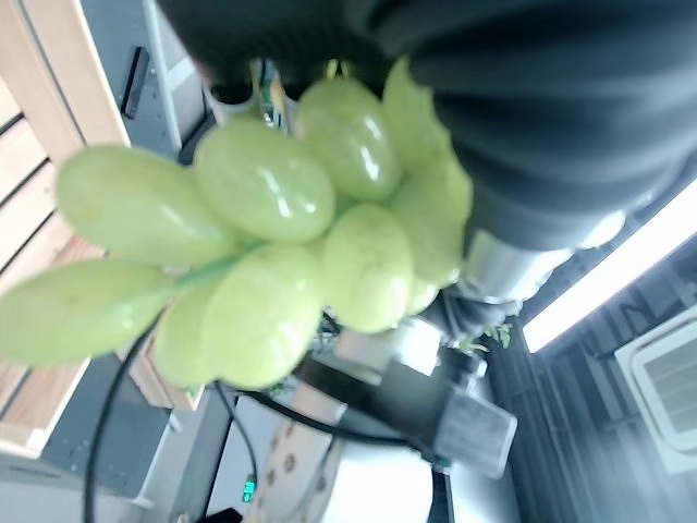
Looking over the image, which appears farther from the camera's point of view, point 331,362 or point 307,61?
point 331,362

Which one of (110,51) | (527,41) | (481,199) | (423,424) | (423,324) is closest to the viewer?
(527,41)

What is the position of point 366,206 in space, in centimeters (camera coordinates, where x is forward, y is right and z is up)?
(8.9, 0.3, 1.9)

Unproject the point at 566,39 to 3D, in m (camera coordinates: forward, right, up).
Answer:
(0.047, 0.030, 0.033)

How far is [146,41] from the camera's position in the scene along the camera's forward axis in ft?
2.00

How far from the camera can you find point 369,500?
0.549 feet

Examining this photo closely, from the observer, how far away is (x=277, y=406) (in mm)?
179

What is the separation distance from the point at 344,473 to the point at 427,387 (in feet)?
0.19

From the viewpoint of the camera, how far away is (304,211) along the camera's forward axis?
0.252 ft

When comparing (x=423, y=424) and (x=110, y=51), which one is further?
(x=110, y=51)

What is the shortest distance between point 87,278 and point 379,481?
157 mm

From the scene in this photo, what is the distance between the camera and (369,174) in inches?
3.38

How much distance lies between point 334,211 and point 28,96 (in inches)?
17.30

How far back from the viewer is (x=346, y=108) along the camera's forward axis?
81 millimetres

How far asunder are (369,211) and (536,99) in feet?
0.14

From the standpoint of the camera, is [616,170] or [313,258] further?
[313,258]

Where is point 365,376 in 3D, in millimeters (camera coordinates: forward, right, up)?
(173, 5, -50)

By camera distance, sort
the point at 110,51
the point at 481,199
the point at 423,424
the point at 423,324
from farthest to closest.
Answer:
the point at 110,51 > the point at 423,324 > the point at 423,424 > the point at 481,199

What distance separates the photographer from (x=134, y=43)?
57.4 centimetres

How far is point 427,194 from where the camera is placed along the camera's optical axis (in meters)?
0.09

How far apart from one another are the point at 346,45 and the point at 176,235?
55mm

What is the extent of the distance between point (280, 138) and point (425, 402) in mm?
137

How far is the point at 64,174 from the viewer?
69 mm
